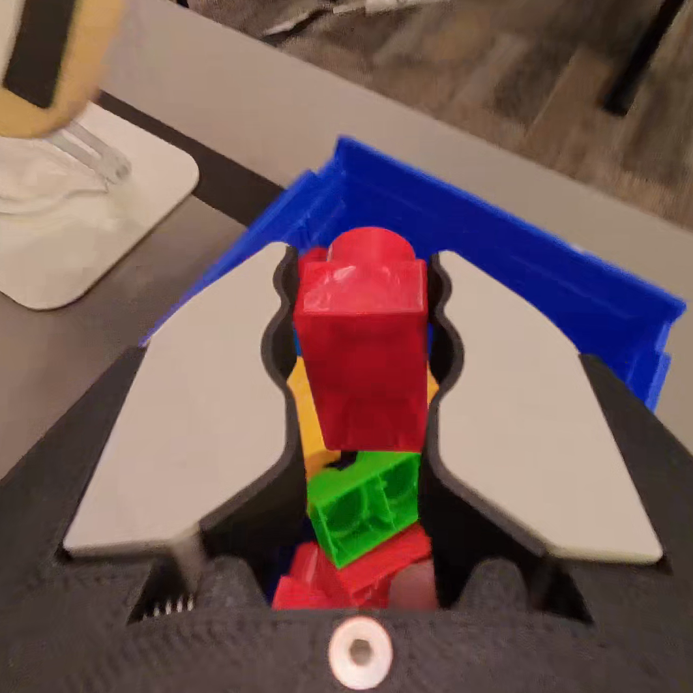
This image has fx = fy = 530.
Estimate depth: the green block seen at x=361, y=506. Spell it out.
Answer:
twenty-five centimetres
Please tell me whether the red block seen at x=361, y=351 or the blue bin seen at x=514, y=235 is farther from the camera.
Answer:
the blue bin
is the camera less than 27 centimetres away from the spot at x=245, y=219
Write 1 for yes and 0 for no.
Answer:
0
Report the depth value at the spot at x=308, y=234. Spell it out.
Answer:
thirty-two centimetres
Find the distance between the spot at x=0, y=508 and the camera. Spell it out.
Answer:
seven centimetres
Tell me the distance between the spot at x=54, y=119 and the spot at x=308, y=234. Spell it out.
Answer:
fifteen centimetres
